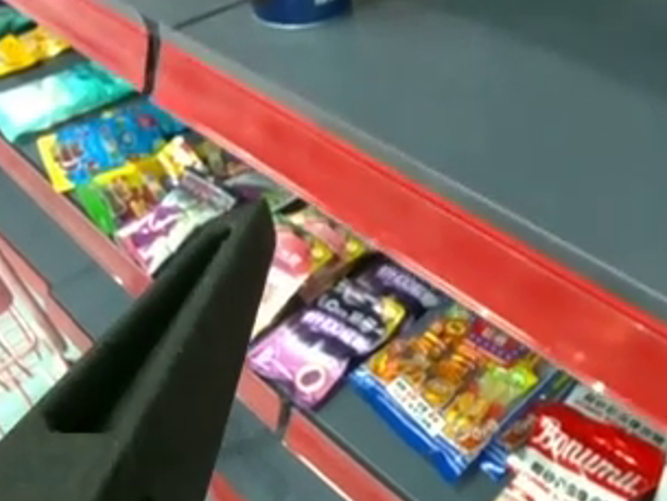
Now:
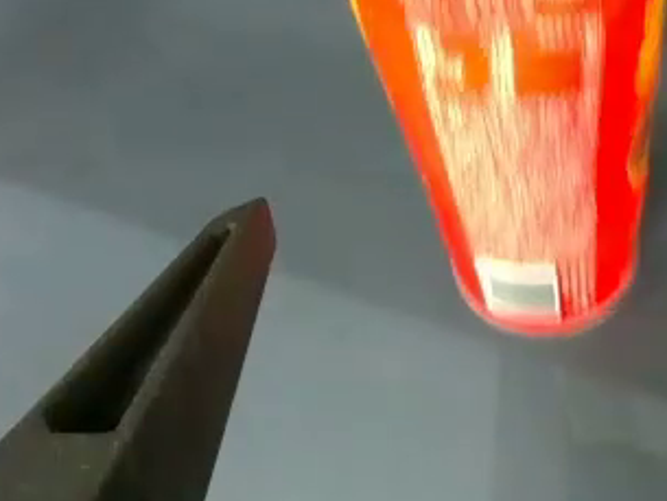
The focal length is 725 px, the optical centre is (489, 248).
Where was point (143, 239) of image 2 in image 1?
[642, 95]
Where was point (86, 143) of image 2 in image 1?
[592, 43]
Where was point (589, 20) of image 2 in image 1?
out of view
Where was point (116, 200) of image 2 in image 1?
[620, 73]
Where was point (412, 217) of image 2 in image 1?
out of view
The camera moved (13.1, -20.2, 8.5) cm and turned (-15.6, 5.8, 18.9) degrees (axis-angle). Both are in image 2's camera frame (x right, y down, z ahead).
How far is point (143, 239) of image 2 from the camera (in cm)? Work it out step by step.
Match in image 1: (642, 95)
Lens distortion: small
With the camera's turn undone = (642, 95) rotated by (15.6, -5.8, -18.9) degrees = (483, -158)
Shift in y = -158 - 239 = -397 px
Pixels from centre = -158 - 248 = -406 px
Depth = (focal length * move down - pixels from centre * move ahead) / shift = (725 * (-20.2) - (-406) * 8.5) / (-397) = (-14645 - (-3451)) / (-397) = -11194 / (-397) = 28.2 cm
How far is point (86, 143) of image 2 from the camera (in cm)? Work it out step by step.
Match in image 1: (592, 43)
Lens distortion: small
With the camera's turn undone = (592, 43) rotated by (15.6, -5.8, -18.9) degrees = (411, -203)
Shift in y = -203 - 143 = -346 px
Pixels from centre = -203 - 248 = -451 px
Depth = (focal length * move down - pixels from centre * move ahead) / shift = (725 * (-20.2) - (-451) * 8.5) / (-346) = (-14645 - (-3833.5)) / (-346) = -10811.5 / (-346) = 31.2 cm
